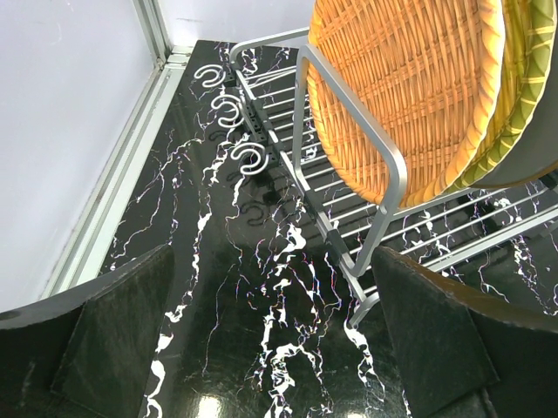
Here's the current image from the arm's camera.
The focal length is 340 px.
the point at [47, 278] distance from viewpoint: 18 inches
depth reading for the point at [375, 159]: 10 inches
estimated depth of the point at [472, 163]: 8 inches
